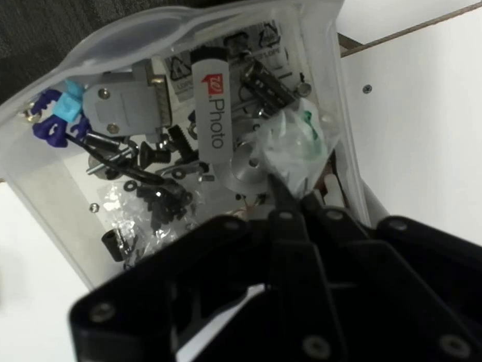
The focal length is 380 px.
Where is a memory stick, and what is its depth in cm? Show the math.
Position in the image: (212, 114)
Edges: (208, 47), (218, 163)
Size in pixels = √((218 − 208)² + (163 − 47)²) = 116 px
Physical size ≈ 5.3 cm
Depth = focal length × physical size / size in pixels = 380 × 5.3 / 116 = 17.4 cm
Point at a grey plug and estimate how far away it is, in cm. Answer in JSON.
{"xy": [122, 104], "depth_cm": 17.5}
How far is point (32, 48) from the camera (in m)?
0.984
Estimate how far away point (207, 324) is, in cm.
11.3
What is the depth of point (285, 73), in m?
0.187
